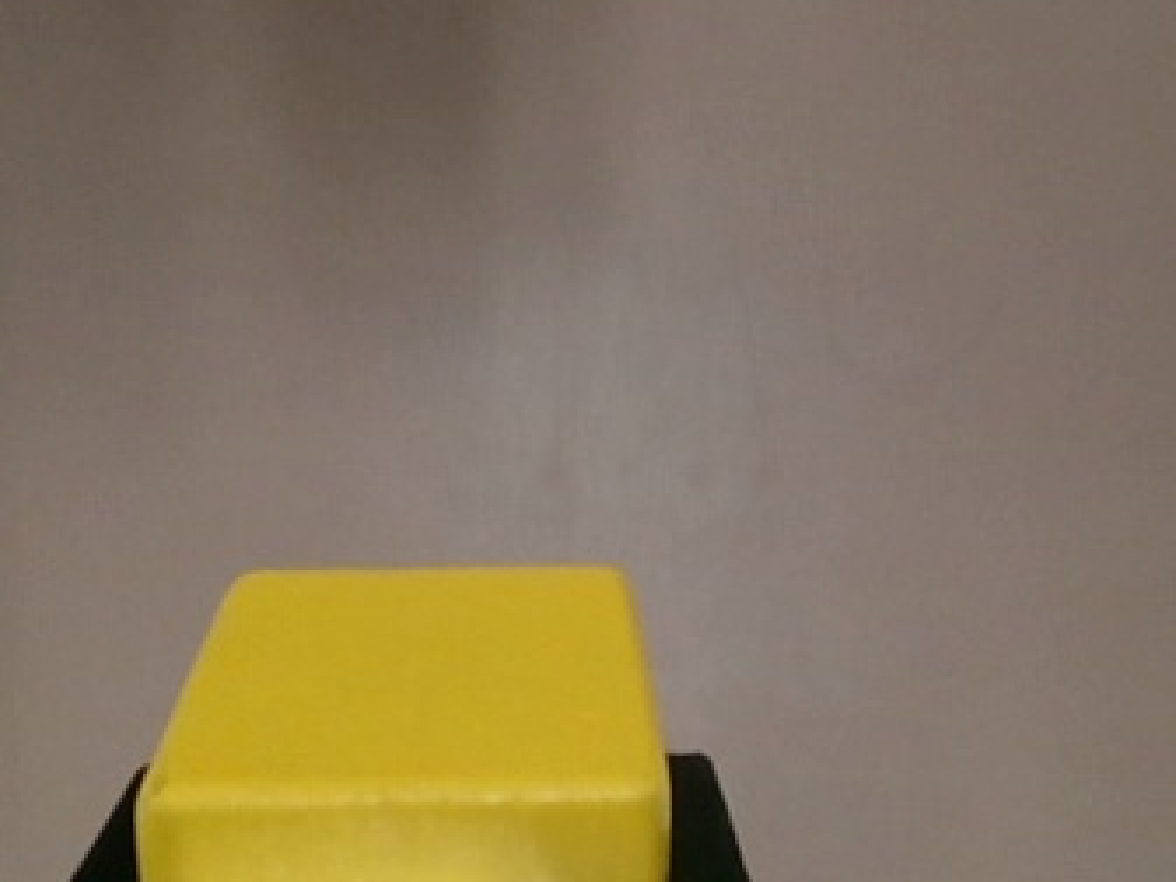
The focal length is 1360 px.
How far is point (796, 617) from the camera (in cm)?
45.3
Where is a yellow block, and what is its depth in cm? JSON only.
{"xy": [407, 782], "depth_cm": 12.5}
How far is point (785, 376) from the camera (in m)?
0.437
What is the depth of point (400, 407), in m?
0.438
